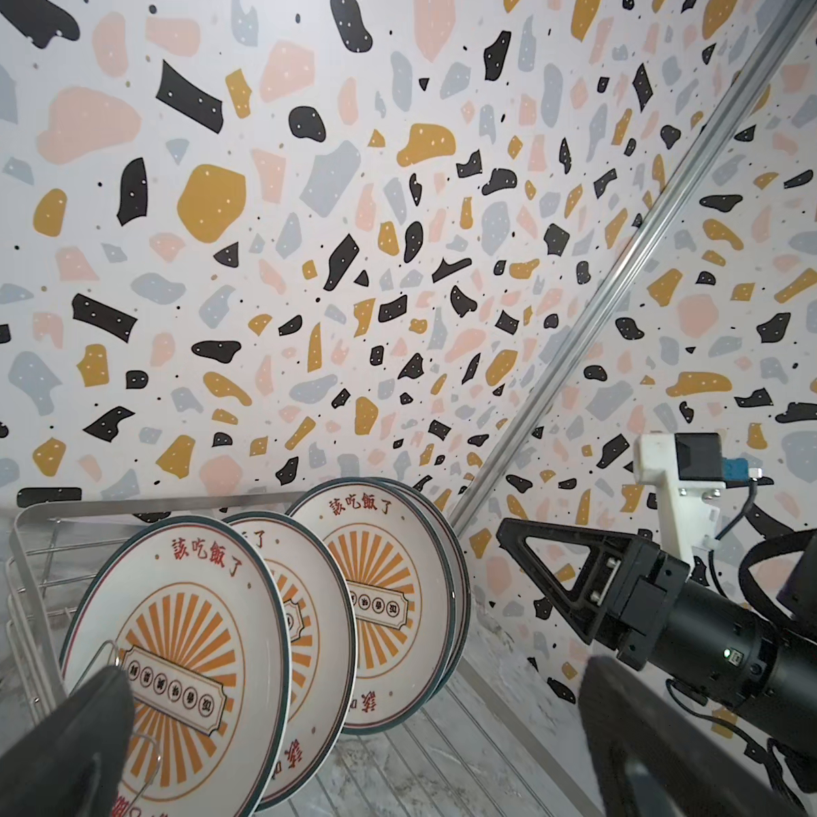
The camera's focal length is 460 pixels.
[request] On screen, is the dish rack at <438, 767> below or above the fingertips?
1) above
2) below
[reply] 2)
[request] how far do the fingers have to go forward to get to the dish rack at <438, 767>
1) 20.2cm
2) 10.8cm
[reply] 1)
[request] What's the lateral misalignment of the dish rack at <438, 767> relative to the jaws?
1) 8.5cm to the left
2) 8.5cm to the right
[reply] 2)
